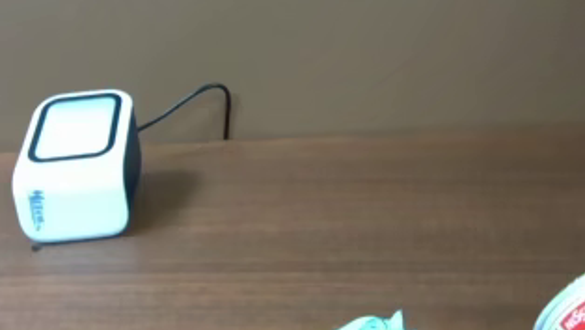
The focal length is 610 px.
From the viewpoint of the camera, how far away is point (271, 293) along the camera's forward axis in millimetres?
415

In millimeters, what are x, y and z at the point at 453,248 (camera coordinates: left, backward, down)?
(-118, -443, 61)

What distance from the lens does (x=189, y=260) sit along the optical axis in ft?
1.505

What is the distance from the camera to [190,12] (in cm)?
59.3

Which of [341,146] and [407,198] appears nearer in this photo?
[407,198]

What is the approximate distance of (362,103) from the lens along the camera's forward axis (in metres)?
0.625

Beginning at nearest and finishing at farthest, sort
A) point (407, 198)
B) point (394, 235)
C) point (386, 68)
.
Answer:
point (394, 235) < point (407, 198) < point (386, 68)

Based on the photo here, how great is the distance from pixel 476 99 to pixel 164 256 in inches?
13.75

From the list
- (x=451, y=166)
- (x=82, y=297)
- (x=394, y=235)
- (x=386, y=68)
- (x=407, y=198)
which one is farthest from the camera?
(x=386, y=68)

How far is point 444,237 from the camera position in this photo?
0.456 m

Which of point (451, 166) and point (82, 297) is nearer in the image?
point (82, 297)

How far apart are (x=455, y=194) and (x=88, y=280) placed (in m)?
0.300

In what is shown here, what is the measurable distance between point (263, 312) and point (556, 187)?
274mm

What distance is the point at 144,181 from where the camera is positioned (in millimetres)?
580

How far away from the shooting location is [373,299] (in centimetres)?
40.2

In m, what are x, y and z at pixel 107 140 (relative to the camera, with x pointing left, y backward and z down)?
(0.152, -0.495, -0.020)

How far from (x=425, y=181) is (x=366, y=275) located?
0.142 m

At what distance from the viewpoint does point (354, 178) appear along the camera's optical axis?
55.2 centimetres

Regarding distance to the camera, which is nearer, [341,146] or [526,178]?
[526,178]

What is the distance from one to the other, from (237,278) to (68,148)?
18.1 cm

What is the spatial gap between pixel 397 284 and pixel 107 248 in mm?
229

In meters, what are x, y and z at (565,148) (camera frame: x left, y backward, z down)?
(-0.257, -0.567, -0.016)

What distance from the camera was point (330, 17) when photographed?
0.585 metres
